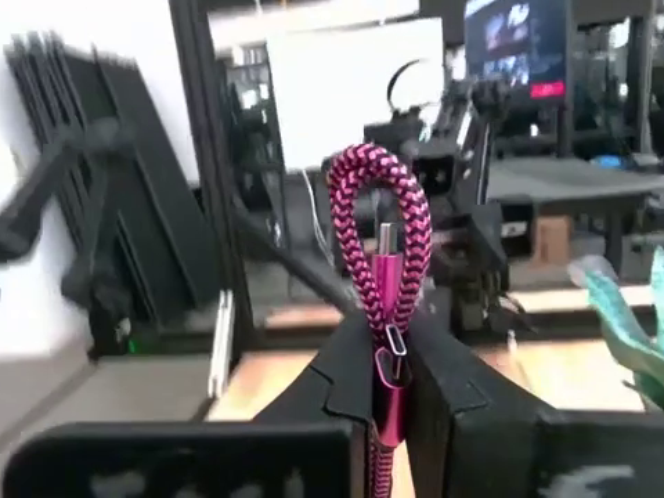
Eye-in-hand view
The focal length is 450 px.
What's the distance to pixel (x=134, y=338) from the camera position?
Seen from the camera, pixel (x=134, y=338) lies at a depth of 0.79 m.
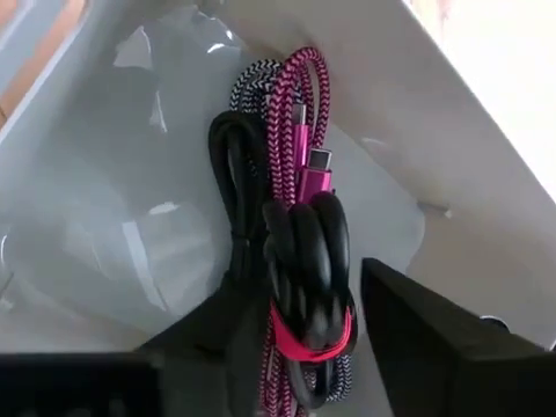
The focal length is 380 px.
What's the distance to pixel (x=160, y=173) from the camera position?
Seen from the camera, pixel (x=160, y=173) lies at a depth of 0.15 m.
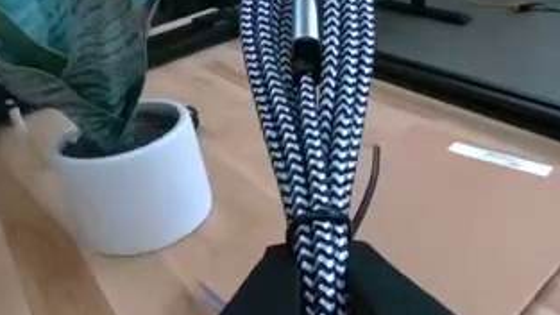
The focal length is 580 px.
What's the distance to pixel (x=355, y=204) from the camera position?
Seen from the camera, pixel (x=355, y=204) lies at a depth of 0.38 m.
